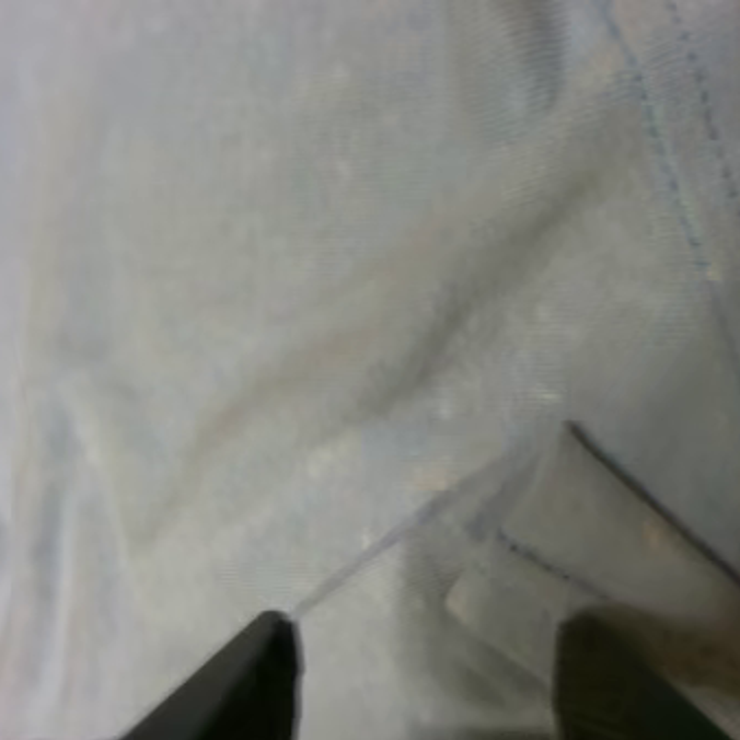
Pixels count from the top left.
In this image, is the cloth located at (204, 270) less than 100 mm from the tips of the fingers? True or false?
True
